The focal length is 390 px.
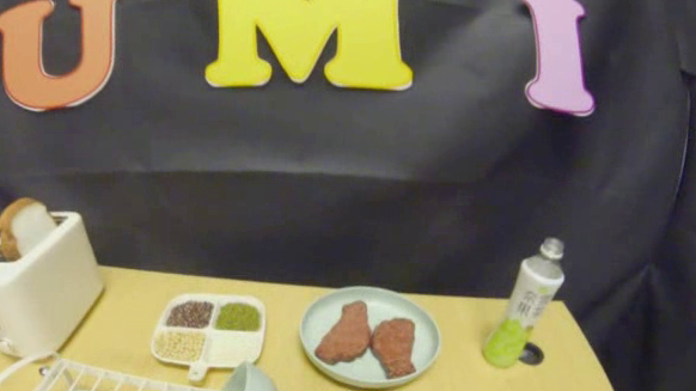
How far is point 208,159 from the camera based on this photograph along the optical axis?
66.0cm

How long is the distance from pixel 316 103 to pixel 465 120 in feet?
0.88

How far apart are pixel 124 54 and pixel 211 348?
1.934ft

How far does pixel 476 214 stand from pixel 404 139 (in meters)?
0.22

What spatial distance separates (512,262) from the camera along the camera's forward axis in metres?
0.79

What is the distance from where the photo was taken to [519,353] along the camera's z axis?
0.48 meters

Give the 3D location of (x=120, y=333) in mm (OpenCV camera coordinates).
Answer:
(-333, 228, 463)

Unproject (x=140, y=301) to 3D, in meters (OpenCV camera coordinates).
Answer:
(-0.343, 0.198, 0.553)

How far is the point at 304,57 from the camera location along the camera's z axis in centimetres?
62.0

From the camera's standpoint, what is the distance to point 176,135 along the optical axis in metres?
0.64

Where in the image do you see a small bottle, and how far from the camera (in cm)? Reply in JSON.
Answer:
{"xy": [524, 304], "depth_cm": 45.9}

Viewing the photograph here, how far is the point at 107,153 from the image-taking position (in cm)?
62.7

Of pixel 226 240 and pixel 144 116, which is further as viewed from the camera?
pixel 226 240

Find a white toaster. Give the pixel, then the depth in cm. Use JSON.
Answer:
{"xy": [35, 289], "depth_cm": 35.7}

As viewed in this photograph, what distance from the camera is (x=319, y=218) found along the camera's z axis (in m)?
0.72

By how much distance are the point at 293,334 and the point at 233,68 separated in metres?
0.51

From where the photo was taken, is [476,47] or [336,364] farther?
[476,47]

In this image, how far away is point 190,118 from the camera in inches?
24.83

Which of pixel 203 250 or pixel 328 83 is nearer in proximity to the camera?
pixel 328 83
